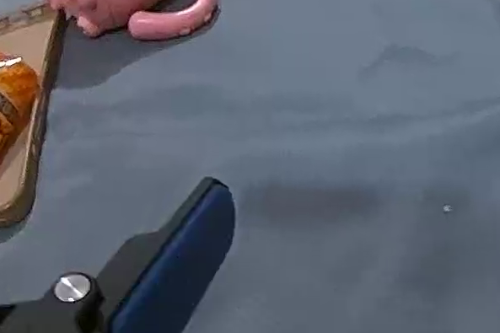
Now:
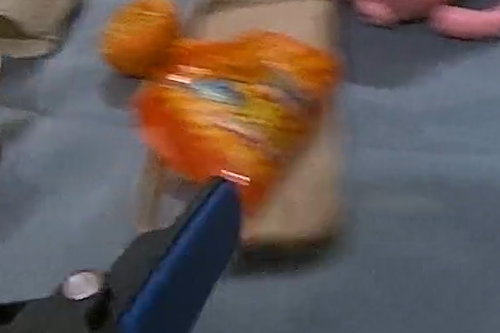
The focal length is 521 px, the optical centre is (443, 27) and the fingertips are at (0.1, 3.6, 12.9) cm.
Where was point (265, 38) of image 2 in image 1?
out of view
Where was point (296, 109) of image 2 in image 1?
out of view
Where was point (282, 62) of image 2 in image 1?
out of view
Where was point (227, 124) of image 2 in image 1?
out of view
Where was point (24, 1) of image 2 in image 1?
out of view
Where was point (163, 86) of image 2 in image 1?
out of view
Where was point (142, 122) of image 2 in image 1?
out of view
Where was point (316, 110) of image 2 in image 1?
[19, 111]
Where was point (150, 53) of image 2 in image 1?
out of view
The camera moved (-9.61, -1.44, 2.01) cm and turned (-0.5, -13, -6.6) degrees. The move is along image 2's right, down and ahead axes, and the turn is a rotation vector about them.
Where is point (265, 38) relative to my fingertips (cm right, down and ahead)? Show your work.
Match in image 1: out of view, so can't triangulate
Estimated depth ≈ 18.7 cm
Right of the camera ≈ -6.7 cm
Down from the camera ≈ 0.4 cm
From the fingertips = (right, down, depth) − fingertips = (-6.7, 0.4, 18.7) − (0.1, 3.6, 12.9) = (-6.8, -3.2, 5.8) cm
Between the fingers? no
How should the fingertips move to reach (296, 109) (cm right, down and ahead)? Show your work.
Match in image 1: out of view, so can't triangulate
Estimated depth ≈ 17.4 cm
Right of the camera ≈ -5.1 cm
Down from the camera ≈ 2.8 cm
From the fingertips = (right, down, depth) − fingertips = (-5.1, 2.8, 17.4) − (0.1, 3.6, 12.9) = (-5.2, -0.8, 4.5) cm
Between the fingers? no
